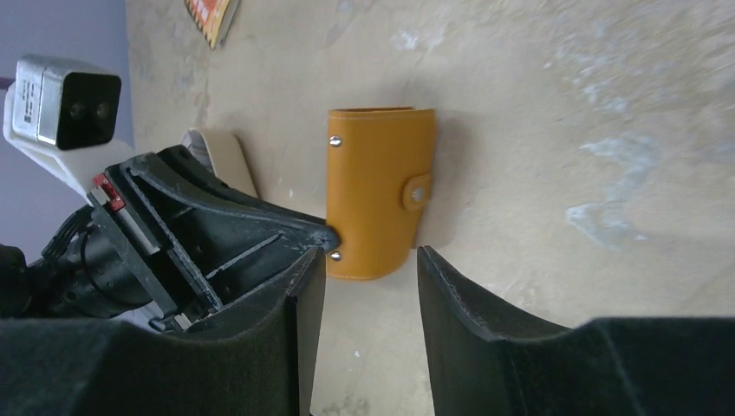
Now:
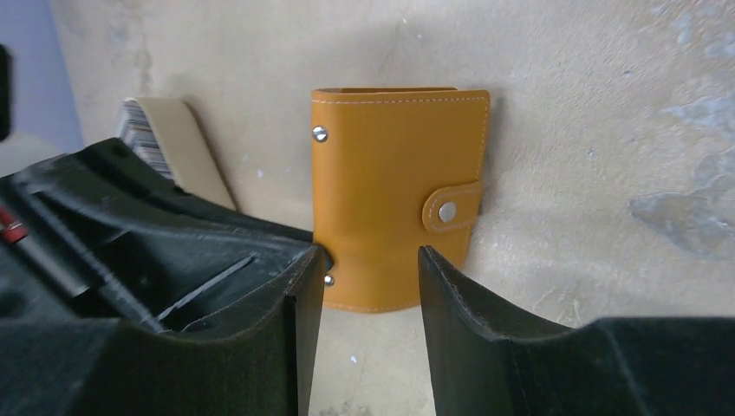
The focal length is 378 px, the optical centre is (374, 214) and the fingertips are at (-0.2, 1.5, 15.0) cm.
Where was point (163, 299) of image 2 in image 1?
[211, 263]
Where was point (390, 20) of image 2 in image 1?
[402, 76]
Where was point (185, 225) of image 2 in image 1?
[231, 207]
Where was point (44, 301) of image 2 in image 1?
[129, 256]
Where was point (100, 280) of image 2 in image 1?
[170, 243]
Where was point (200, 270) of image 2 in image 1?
[239, 244]
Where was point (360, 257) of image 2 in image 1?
[360, 234]
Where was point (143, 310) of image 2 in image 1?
[196, 270]
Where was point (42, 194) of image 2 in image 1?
[138, 177]
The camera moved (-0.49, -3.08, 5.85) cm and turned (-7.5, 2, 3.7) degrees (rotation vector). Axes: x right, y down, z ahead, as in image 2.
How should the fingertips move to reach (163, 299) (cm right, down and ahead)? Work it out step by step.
In image 1: (211, 263)
Lens distortion: small
With the camera's turn undone = (211, 263) rotated by (7.5, -2, -3.7) degrees = (199, 225)
Shift in y = 225 - 299 = -74 px
Pixels from centre = 225 - 214 = 11 px
Depth = (focal length * move down - pixels from centre * move ahead) / shift = (378 * (-3.08) - 11 * 5.85) / (-74) = (-1164.24 - 64.35) / (-74) = -1228.59 / (-74) = 16.6 cm
Right of the camera = (x - centre x) * depth / focal length = (163 - 374) * 16.6 / 378 = -9.3 cm
Down from the camera = (y - centre y) * depth / focal length = (299 - 214) * 16.6 / 378 = 3.7 cm
Offset = (right, down, depth) - fingertips = (-9.3, 3.7, 16.6) - (-0.2, 1.5, 15.0) = (-9.1, 2.2, 1.6) cm
Would the fingertips close on that exact spot? no
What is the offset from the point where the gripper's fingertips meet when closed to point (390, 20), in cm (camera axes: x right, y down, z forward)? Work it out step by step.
In image 1: (402, 76)
Lens distortion: small
With the camera's turn undone = (402, 76) rotated by (7.5, -2, -3.7) degrees = (379, 16)
Shift in x = 379 - 390 = -11 px
Pixels from centre = 379 - 374 = 5 px
Depth = (focal length * move right - pixels from centre * move ahead) / shift = (378 * (-0.49) - 5 * 5.85) / (-11) = (-185.22 - 29.25) / (-11) = -214.47 / (-11) = 19.5 cm
Right of the camera = (x - centre x) * depth / focal length = (390 - 374) * 19.5 / 378 = 0.8 cm
Down from the camera = (y - centre y) * depth / focal length = (20 - 214) * 19.5 / 378 = -10.0 cm
Offset = (right, down, depth) - fingertips = (0.8, -10.0, 19.5) - (-0.2, 1.5, 15.0) = (1.0, -11.5, 4.5) cm
Would the fingertips close on that exact spot? no
